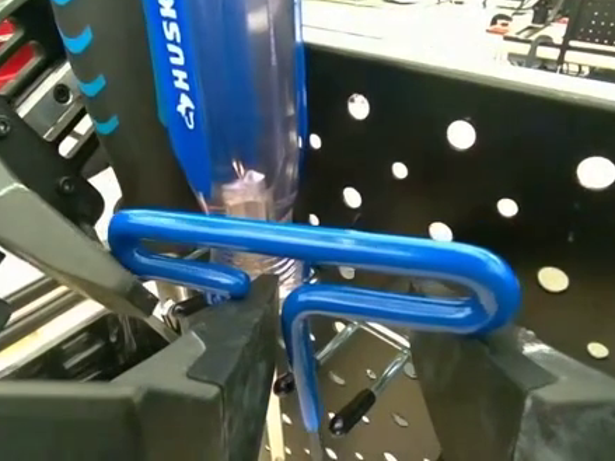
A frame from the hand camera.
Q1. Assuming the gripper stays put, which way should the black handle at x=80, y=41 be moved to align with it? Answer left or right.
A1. right

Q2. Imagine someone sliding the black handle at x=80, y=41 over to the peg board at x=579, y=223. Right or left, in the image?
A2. right

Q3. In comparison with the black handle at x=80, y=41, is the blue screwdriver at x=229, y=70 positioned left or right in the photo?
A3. right

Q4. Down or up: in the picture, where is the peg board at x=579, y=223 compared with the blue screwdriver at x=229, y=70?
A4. down

